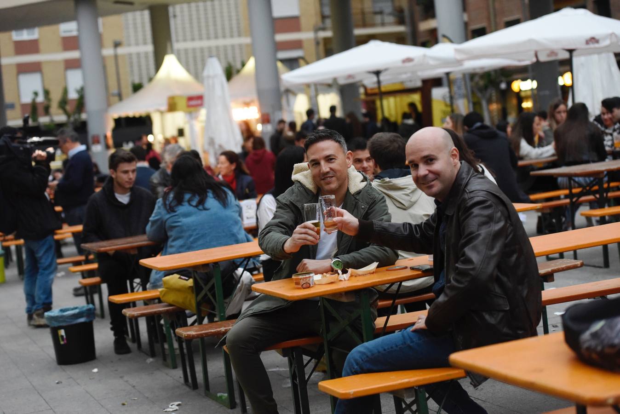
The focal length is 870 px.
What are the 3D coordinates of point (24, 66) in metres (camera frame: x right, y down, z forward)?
(-17.00, -8.35, 51.62)

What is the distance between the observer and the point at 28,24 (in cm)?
2984

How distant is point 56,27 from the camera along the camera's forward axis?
51844mm

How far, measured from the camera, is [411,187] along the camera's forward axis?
593 cm

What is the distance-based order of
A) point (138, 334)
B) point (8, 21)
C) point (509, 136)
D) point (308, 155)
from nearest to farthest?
1. point (308, 155)
2. point (138, 334)
3. point (509, 136)
4. point (8, 21)

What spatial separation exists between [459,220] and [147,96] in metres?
20.4

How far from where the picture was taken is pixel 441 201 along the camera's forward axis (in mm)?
3891

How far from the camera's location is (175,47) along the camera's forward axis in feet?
161

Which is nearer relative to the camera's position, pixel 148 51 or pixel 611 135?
pixel 611 135

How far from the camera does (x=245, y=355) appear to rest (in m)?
4.70

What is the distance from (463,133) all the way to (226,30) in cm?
3966

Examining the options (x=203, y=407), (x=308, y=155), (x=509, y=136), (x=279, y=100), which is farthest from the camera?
(x=279, y=100)

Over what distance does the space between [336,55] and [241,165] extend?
5385 millimetres

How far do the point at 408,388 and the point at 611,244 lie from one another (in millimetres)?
7352

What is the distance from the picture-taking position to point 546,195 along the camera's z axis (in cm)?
1068

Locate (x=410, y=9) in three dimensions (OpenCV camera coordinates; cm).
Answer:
(569, -1113, 4894)

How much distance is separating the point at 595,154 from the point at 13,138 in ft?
22.7

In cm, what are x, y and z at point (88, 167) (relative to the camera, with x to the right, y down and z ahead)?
(-295, -53, 1157)

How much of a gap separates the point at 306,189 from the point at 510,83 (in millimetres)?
38196

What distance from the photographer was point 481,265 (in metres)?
3.49

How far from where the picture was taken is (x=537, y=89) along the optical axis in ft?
65.9

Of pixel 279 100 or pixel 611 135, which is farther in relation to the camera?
pixel 279 100

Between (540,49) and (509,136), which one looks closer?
(540,49)
